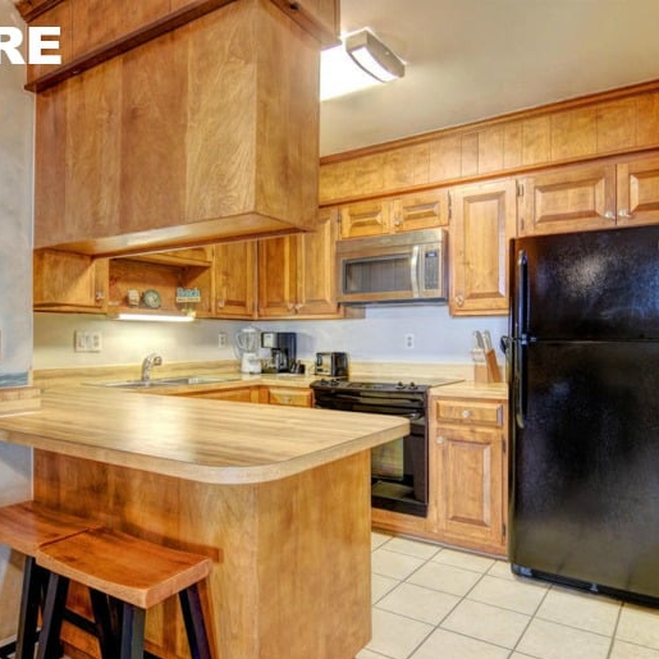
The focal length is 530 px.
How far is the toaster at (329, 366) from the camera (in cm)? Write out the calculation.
Endpoints: (314, 365), (349, 365)
True size: about 25.4 cm
Size in the image = 349 - 314 = 35 px
Depth = focal length * true size / size in the image = 530 * 25.4 / 35 = 384.6 cm
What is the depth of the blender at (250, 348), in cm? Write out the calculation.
Endpoints: (248, 327), (248, 374)
True size: about 37.4 cm
Size in the image = 374 - 327 = 47 px
Depth = focal length * true size / size in the image = 530 * 37.4 / 47 = 421.7 cm
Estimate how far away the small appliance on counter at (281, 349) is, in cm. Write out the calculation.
Endpoints: (279, 331), (279, 372)
True size: about 32.1 cm
Size in the image = 372 - 331 = 41 px
Depth = focal length * true size / size in the image = 530 * 32.1 / 41 = 415.0 cm
